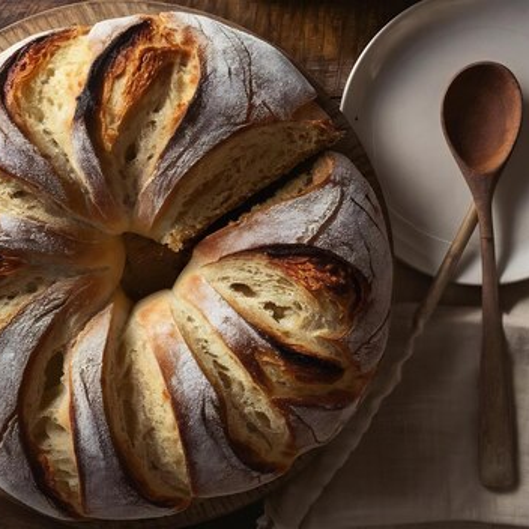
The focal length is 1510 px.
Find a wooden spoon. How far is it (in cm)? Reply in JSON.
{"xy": [481, 169], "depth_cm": 97.5}
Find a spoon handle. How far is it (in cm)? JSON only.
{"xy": [495, 371], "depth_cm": 97.6}
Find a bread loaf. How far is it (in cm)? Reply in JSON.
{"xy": [66, 262], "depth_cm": 88.2}
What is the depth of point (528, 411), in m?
0.994
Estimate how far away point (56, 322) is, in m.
0.878
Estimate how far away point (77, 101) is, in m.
0.873
